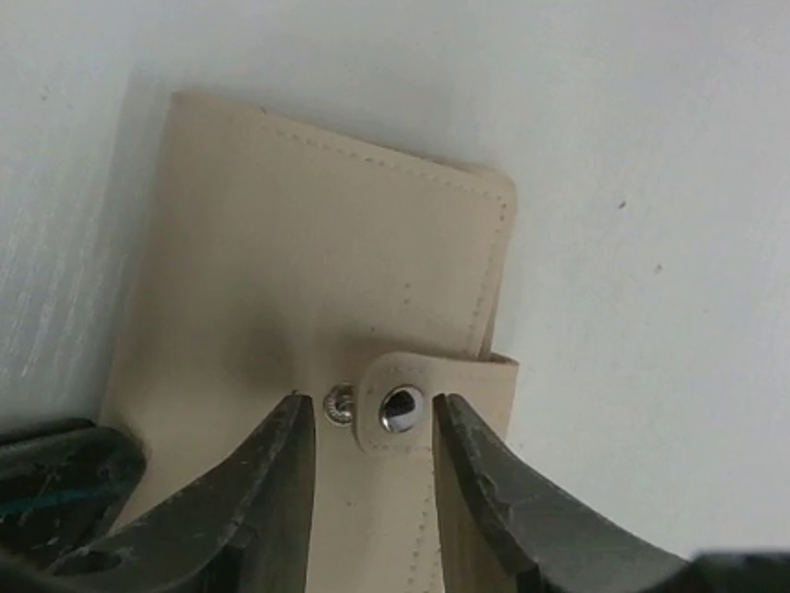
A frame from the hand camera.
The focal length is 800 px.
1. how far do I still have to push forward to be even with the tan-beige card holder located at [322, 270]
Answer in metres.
0.025m
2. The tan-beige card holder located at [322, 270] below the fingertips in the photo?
no
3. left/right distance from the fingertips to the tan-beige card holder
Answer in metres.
left 0.010m
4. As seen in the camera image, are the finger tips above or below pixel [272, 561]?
above
